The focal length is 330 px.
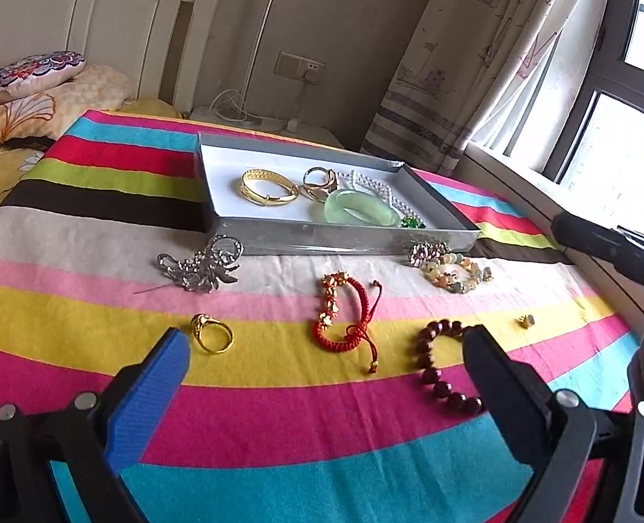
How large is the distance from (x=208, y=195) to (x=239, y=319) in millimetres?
98

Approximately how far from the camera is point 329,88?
1116 mm

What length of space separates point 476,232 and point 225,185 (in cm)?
27.6

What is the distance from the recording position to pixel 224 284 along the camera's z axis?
0.693 ft

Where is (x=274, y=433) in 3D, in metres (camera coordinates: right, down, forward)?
(-0.023, 0.084, 0.144)

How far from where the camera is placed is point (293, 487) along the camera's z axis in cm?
12.4

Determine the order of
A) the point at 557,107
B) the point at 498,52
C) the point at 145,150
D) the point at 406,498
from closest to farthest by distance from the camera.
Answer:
the point at 406,498
the point at 145,150
the point at 498,52
the point at 557,107

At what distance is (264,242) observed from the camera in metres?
0.240

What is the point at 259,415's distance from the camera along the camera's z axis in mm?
149

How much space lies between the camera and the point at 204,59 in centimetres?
93.1

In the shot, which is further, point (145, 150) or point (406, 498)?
point (145, 150)

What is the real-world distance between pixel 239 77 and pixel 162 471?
118.0 cm

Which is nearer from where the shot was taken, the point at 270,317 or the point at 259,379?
the point at 259,379

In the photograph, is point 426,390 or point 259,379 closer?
point 259,379

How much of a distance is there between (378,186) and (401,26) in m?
1.004

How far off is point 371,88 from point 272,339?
121.8 centimetres

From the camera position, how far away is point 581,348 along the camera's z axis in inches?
10.89

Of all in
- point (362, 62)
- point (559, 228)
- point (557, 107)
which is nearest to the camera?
point (559, 228)

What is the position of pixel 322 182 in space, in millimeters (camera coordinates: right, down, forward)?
(0, -93, 382)

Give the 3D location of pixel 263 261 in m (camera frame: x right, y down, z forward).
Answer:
(-0.043, 0.000, 0.242)

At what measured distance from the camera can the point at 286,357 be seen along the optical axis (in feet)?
0.599

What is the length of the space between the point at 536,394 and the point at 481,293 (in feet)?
0.842

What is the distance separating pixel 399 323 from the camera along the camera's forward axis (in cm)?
23.4
